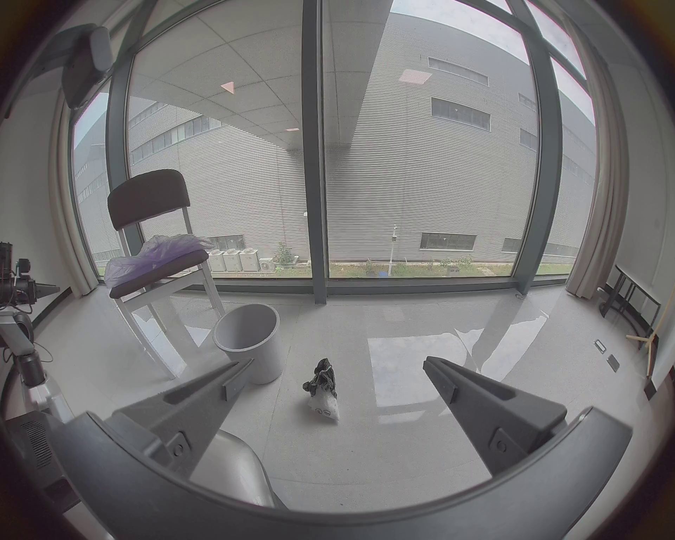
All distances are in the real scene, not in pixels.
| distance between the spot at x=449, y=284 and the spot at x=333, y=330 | 78.6 cm |
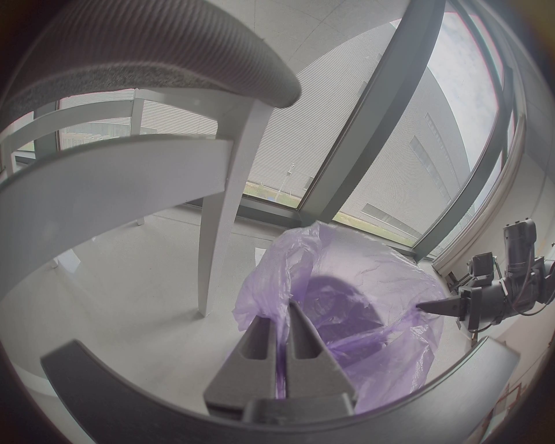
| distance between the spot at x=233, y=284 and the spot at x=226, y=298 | 4.9 cm |
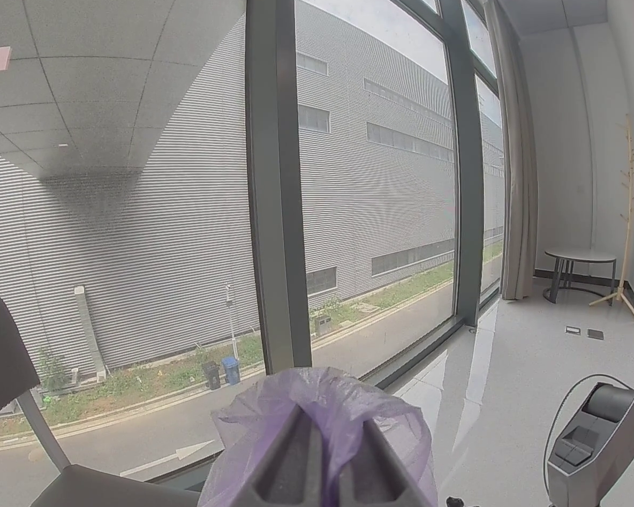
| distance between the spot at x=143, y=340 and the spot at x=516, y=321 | 225.0 cm |
